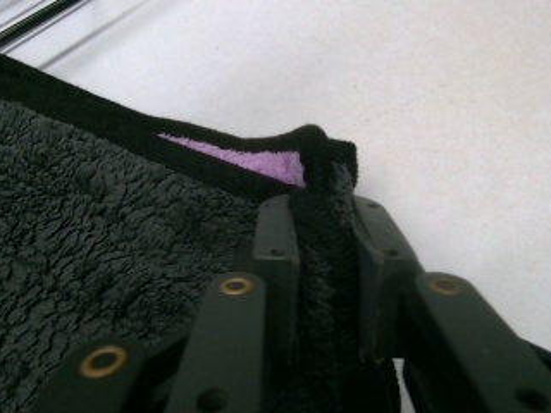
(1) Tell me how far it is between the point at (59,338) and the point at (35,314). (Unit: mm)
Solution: About 9 millimeters, straight-line.
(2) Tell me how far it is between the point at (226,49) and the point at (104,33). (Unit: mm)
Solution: About 59 millimeters, straight-line.
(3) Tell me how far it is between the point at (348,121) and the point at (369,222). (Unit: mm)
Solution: About 63 millimeters, straight-line.
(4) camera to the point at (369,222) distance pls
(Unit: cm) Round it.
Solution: Depth: 8 centimeters.
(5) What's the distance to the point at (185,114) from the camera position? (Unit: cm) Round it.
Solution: About 15 centimeters.
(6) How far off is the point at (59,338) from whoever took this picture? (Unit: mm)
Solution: Its depth is about 85 millimeters.
